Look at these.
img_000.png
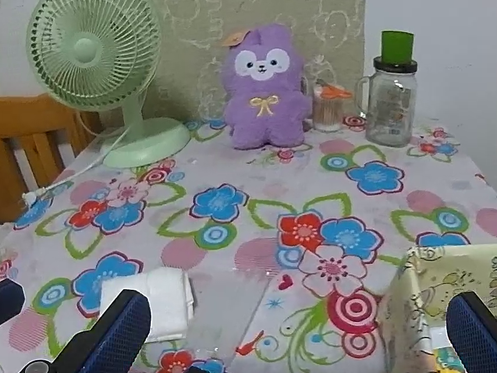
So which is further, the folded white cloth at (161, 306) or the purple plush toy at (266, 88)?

the purple plush toy

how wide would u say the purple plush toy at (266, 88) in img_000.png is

~13.0 cm

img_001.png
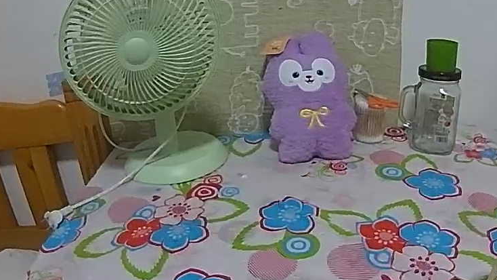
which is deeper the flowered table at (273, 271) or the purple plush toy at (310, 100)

the purple plush toy

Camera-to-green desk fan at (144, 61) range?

~48.9 cm

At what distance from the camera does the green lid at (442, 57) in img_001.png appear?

~62.7 cm

